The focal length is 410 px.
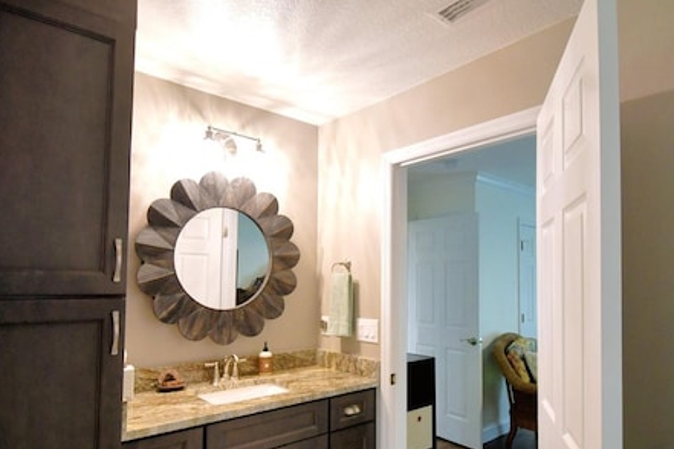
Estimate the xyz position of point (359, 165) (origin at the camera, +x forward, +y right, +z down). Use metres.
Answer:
(2.47, 0.14, -0.34)

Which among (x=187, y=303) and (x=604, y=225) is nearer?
(x=604, y=225)

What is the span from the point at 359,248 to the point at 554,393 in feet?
4.37

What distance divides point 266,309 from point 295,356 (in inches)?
14.4

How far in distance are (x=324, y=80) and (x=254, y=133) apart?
22.0 inches

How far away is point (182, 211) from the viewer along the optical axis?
2.17 meters

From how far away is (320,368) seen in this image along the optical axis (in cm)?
245

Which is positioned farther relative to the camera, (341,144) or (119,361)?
(341,144)

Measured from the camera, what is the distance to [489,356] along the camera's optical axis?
12.1ft

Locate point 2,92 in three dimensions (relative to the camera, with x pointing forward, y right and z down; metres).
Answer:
(1.17, -0.90, -0.35)

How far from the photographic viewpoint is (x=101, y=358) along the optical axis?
122cm

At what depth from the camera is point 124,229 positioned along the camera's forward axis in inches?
52.3

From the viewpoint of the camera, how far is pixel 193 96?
2.30m

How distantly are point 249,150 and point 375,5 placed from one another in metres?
1.13

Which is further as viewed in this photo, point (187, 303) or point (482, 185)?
point (482, 185)

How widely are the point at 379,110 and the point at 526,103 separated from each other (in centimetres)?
87

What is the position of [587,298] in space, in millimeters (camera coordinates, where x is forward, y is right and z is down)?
(936, 590, 177)

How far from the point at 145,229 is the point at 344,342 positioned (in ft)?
4.06

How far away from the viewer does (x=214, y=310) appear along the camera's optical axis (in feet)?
7.20

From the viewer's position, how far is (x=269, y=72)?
2151 millimetres

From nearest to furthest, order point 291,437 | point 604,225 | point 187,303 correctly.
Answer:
point 604,225
point 291,437
point 187,303

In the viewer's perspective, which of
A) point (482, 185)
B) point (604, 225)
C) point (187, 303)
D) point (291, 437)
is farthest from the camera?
point (482, 185)

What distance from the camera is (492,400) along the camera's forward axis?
3.69m
